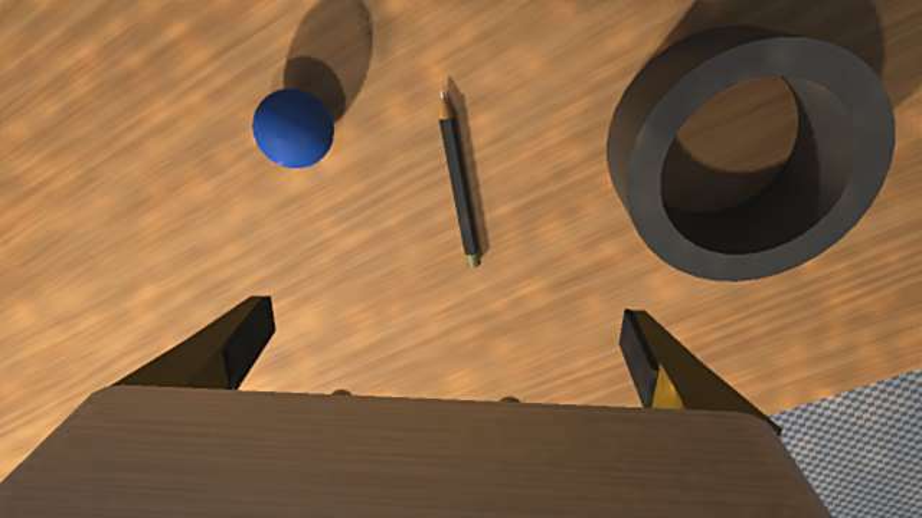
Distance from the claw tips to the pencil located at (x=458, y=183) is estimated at 11.9 cm.
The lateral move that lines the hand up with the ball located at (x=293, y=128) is 7.3 cm left.
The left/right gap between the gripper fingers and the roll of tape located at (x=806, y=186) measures 15.8 cm right.
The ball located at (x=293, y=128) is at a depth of 23.9 cm.
